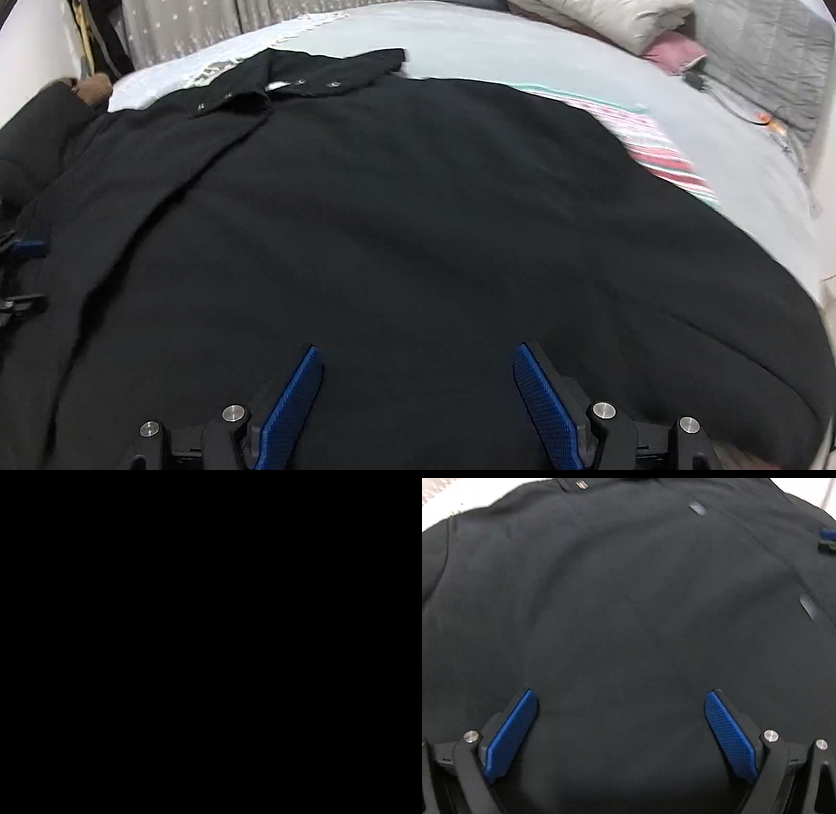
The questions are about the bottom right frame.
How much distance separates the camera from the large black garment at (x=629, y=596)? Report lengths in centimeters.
The large black garment at (x=629, y=596) appears at a camera distance of 13.8 cm.

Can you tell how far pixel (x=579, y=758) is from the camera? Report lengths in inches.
Pixel (x=579, y=758) appears at a camera distance of 3.8 in.

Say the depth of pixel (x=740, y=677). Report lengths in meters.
The distance between the lens and pixel (x=740, y=677) is 0.116 m.

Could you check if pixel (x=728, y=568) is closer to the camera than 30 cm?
Yes

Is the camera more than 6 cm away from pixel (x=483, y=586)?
Yes

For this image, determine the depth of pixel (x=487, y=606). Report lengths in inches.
From the viewpoint of this photo, pixel (x=487, y=606) is 5.3 in away.

